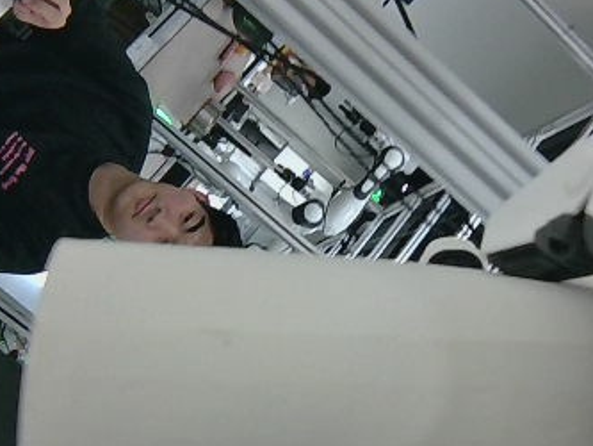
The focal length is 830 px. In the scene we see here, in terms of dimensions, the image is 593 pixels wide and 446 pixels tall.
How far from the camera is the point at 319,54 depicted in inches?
22.85

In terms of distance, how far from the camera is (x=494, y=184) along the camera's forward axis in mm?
581

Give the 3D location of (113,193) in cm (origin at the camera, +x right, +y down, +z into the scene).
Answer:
(-31.5, -4.9, 147.5)

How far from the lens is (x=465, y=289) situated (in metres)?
0.118

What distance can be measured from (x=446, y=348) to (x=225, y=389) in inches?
1.16

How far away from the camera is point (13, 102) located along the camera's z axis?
1.461 metres

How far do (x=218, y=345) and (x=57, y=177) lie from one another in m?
1.431

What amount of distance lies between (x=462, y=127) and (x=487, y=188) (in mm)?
46

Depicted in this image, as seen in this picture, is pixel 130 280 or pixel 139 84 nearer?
pixel 130 280

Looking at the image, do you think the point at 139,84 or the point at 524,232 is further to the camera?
the point at 139,84

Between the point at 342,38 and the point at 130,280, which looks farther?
the point at 342,38

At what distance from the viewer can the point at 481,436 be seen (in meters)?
0.104

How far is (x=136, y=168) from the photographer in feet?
5.395

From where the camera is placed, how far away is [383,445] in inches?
4.03

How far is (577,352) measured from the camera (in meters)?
0.110

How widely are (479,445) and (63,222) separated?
144.3 centimetres

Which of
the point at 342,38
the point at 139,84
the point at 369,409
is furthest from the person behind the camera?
the point at 139,84

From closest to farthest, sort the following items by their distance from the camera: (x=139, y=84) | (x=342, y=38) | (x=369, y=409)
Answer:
(x=369, y=409) < (x=342, y=38) < (x=139, y=84)

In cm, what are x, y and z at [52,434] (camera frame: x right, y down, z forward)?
(-3.1, 2.7, 10.5)

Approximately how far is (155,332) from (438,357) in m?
0.037

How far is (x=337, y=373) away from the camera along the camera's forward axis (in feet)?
0.344

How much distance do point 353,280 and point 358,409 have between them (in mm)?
21

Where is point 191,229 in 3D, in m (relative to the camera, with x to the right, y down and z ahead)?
(-0.177, 0.012, 1.429)
